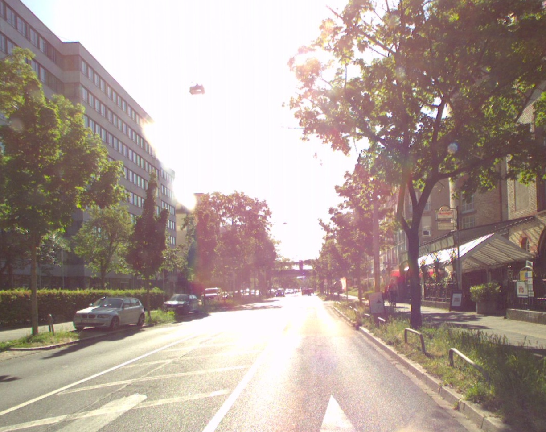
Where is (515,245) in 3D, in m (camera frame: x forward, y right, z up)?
(21.70, 12.70, -1.51)

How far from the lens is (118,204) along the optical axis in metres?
17.4

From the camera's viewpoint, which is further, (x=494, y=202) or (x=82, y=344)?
(x=494, y=202)

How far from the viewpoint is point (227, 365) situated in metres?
8.56

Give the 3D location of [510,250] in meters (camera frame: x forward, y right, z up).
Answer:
(20.68, 11.84, -1.66)

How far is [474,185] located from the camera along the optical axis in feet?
42.1

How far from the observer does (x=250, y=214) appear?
2108 inches

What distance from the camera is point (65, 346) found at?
13.9 meters

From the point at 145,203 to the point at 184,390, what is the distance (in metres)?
20.0

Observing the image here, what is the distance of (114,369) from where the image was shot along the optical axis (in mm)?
8626

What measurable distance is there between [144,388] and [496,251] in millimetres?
20741

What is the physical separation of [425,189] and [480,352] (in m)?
5.74

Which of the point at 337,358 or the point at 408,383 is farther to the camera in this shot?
the point at 337,358

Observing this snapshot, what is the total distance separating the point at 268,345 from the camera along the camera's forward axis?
38.4 feet

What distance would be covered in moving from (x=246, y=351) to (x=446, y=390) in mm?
5953

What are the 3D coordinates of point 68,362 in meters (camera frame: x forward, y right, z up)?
(10.13, -4.78, -3.42)

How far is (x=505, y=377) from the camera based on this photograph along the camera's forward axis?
4788mm

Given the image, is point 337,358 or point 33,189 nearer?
point 337,358

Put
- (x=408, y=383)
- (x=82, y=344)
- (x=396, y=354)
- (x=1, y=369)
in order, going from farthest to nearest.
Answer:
(x=82, y=344)
(x=1, y=369)
(x=396, y=354)
(x=408, y=383)

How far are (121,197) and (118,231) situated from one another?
29292 mm

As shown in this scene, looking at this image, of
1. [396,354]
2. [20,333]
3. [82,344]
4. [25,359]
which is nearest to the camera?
[396,354]

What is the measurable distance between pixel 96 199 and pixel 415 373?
42.1 ft

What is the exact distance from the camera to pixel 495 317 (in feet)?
47.6
